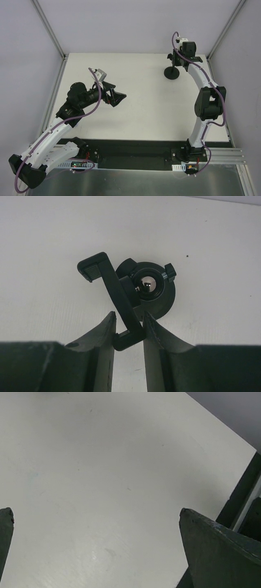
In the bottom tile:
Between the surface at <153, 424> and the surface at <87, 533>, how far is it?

318mm

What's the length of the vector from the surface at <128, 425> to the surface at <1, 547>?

521mm

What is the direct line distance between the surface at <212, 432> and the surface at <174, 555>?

354mm

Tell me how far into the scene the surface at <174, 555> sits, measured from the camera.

504mm

